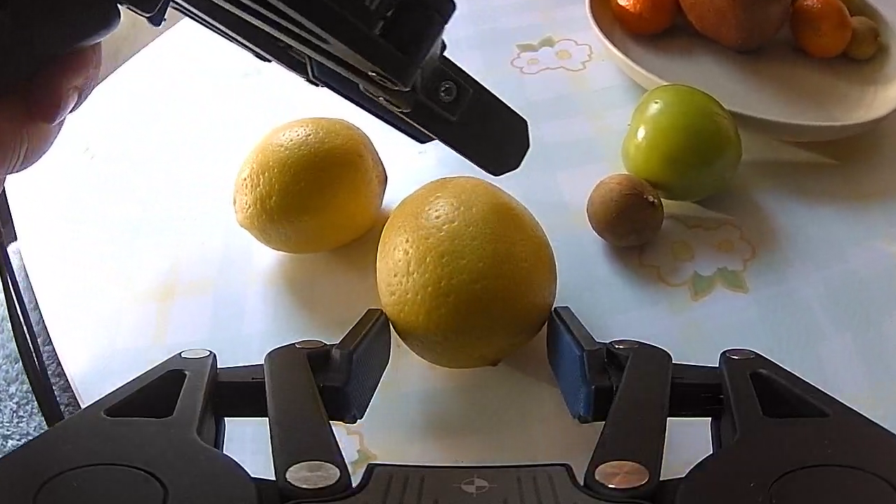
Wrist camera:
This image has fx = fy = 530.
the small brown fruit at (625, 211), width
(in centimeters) About 3.0 centimeters.
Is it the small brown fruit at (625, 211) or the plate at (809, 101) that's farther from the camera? The plate.
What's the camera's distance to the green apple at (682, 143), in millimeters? About 181 millimeters.
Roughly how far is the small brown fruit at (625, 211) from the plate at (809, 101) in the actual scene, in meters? About 0.140 meters.
